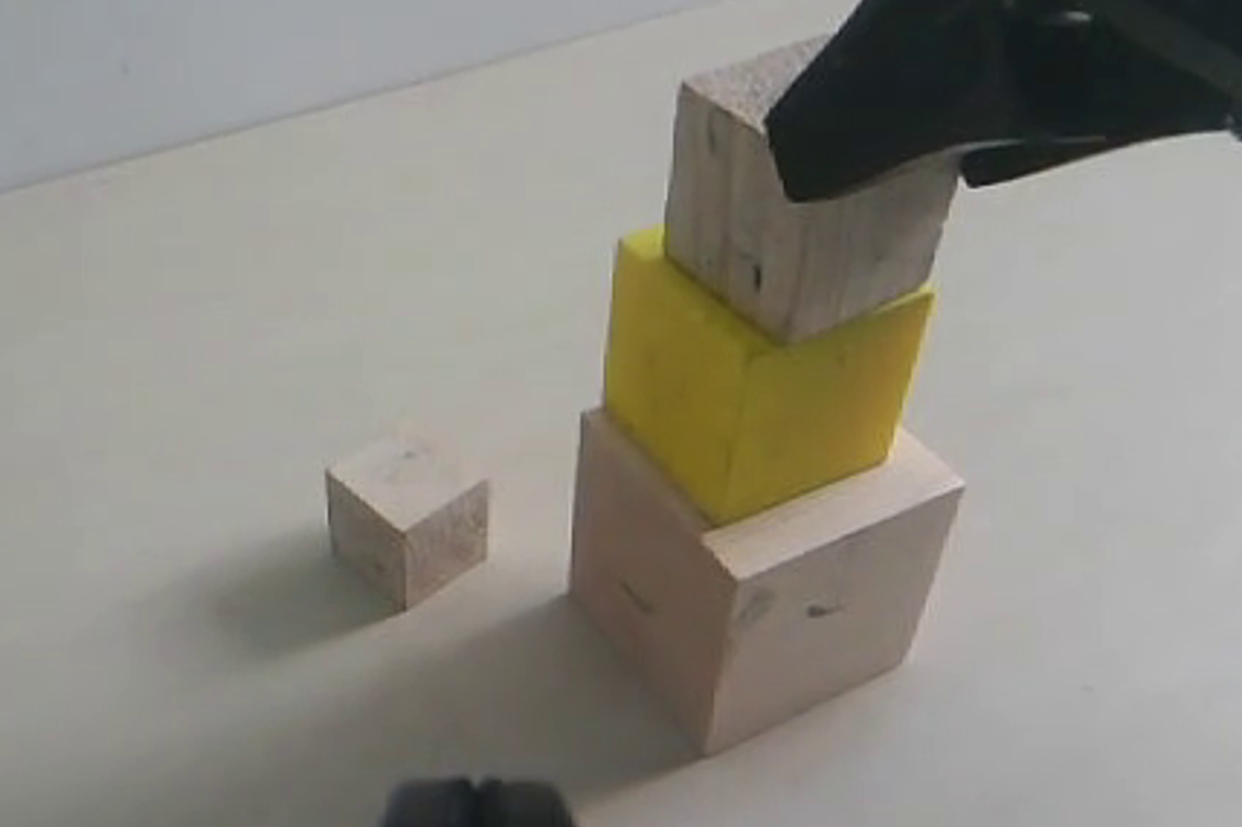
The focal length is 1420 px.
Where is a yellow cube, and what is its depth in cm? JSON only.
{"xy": [753, 419], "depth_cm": 36.6}
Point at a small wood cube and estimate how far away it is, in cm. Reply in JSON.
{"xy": [410, 520], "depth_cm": 45.2}
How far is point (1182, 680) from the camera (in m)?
0.457
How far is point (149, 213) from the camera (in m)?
0.654
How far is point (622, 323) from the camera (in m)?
0.399
